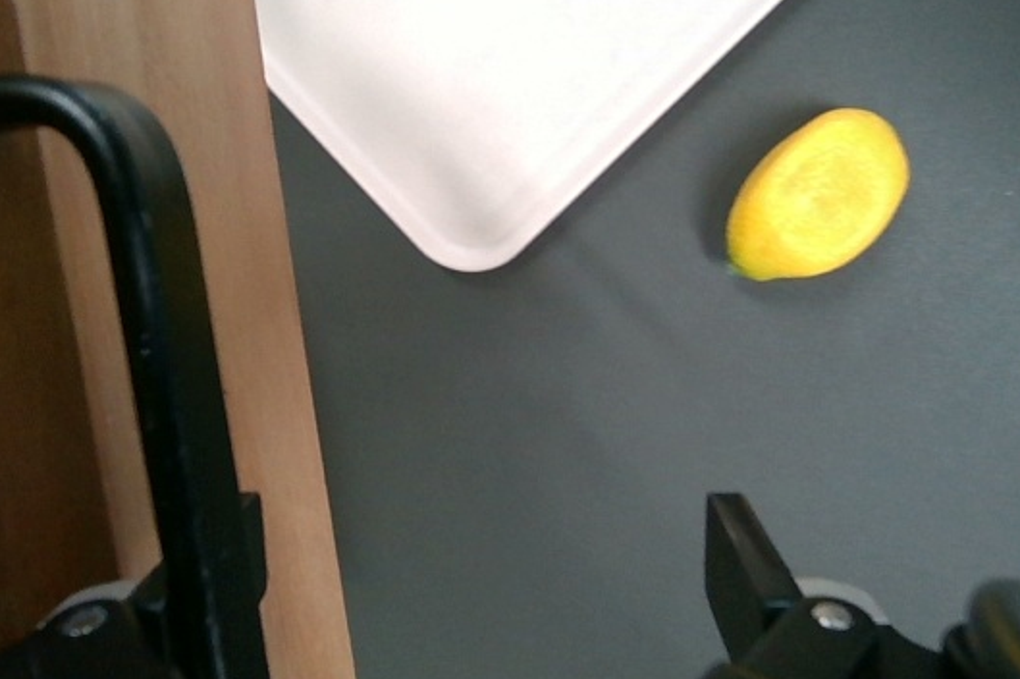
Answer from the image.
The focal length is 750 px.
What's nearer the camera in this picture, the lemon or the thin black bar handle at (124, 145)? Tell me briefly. The thin black bar handle, I think.
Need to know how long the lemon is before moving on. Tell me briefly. Around 8.5 cm, longest side.
